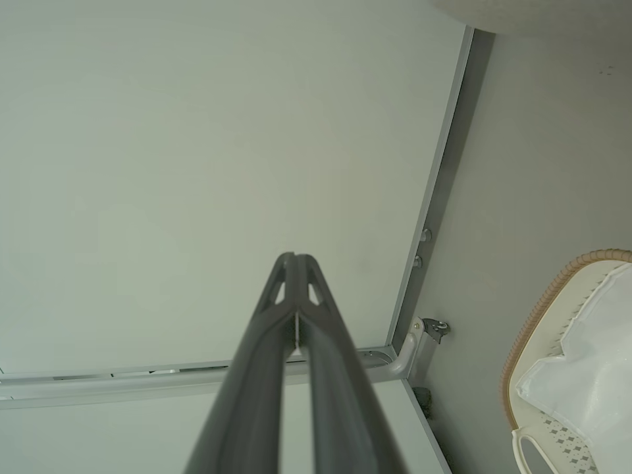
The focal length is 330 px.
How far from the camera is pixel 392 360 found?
3.535 ft

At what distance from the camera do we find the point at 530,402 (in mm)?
460

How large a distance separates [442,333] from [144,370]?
904 millimetres

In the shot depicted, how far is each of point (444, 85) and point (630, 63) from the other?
30.4 cm

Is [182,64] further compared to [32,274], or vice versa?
[32,274]

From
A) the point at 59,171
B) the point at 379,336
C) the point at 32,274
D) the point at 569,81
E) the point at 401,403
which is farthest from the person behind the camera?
the point at 379,336

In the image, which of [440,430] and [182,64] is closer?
[182,64]

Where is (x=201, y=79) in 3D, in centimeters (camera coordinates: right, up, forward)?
(-22.1, 30.7, 62.7)

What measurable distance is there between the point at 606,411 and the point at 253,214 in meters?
0.707

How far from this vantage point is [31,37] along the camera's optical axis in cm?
51.6

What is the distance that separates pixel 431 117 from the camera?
0.735 meters

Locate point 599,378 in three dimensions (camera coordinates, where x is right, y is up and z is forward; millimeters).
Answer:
(379, -188, 430)

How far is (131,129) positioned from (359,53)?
18.73 inches

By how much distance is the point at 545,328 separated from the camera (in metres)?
0.431

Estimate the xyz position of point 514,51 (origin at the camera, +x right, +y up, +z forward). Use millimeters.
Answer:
(384, 359, 666)

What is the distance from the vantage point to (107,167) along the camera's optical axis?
2.134 ft

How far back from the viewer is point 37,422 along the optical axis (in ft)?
2.406

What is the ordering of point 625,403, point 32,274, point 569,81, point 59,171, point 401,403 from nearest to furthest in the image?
1. point 625,403
2. point 569,81
3. point 59,171
4. point 32,274
5. point 401,403

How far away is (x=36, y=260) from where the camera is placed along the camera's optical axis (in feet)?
2.301

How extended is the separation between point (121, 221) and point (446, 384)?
0.949m

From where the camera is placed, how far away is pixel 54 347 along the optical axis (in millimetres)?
843

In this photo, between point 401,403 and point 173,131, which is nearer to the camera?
point 173,131

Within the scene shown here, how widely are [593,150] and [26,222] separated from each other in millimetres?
1077
